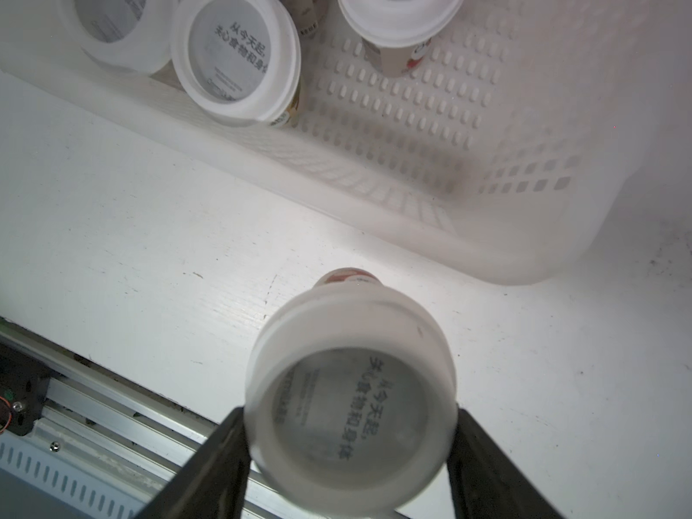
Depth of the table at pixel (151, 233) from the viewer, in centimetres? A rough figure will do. 26
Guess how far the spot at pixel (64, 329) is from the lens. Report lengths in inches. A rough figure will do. 11
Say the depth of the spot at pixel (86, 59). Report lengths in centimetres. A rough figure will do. 17
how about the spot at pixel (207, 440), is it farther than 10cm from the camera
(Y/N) N.
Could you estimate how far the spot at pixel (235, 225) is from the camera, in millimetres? 252
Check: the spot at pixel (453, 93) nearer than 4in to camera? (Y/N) N.
